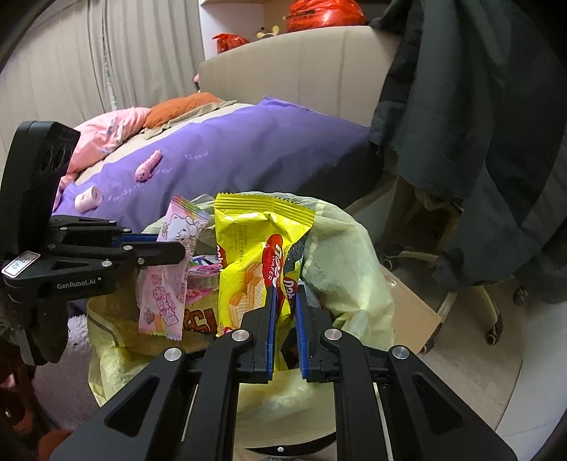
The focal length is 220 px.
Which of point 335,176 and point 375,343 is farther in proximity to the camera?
point 335,176

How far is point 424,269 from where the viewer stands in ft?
2.42

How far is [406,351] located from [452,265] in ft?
1.17

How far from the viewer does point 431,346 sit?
54.1 centimetres

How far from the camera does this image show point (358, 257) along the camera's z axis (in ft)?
0.44

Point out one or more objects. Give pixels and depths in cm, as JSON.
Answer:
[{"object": "flat cardboard sheet", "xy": [407, 312], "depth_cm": 35.6}, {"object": "yellow wafer packet", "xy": [247, 262], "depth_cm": 13.2}, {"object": "pink toy", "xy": [149, 166], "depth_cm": 41.4}, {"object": "pink wrapper", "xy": [166, 283], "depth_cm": 15.6}, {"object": "bag", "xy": [340, 262], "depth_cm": 15.3}, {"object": "purple cover", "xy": [247, 152], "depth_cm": 39.9}]

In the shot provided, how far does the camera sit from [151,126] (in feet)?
2.61

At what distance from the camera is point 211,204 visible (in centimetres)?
22.7

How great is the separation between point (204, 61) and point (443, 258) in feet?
5.59

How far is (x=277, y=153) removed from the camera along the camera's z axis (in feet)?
1.27

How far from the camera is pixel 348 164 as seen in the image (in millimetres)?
430

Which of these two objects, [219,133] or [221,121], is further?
[221,121]

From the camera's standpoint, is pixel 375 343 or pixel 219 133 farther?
pixel 219 133

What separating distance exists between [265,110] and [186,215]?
68.5 centimetres

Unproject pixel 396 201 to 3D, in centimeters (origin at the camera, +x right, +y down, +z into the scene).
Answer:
(44.5, -14.5, 78.4)

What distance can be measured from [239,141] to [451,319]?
907mm

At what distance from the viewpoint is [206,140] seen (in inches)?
20.13

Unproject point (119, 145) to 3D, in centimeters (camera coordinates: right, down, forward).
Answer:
(-78.3, -43.7, 75.1)
